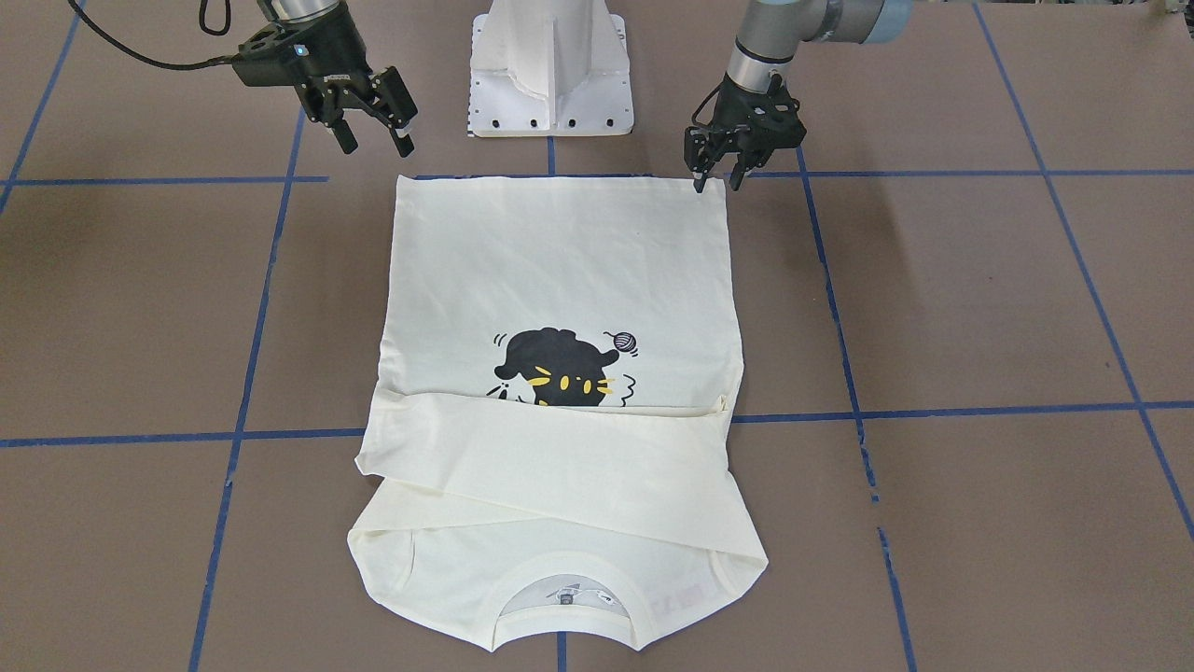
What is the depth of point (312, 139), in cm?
100.7
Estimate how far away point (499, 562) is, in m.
0.758
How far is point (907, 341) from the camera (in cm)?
91.1
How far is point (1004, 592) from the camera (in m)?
0.775
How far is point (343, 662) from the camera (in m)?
0.711
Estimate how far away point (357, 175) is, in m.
0.980
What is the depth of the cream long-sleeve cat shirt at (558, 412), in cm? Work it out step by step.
Opposite edges: (558, 175), (558, 648)
Actual size ~ 65.5 cm
Size in the image = 648 - 175 = 473 px
Focal length ~ 640 px
Depth = focal length * actual size / size in the image = 640 * 65.5 / 473 = 88.6 cm
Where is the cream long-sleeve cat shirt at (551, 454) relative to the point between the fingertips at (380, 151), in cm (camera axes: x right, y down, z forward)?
21.4, 37.9, 0.9
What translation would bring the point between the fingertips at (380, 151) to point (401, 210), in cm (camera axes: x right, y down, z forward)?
-1.8, 4.4, 14.5
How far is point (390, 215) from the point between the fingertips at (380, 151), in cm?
16.6
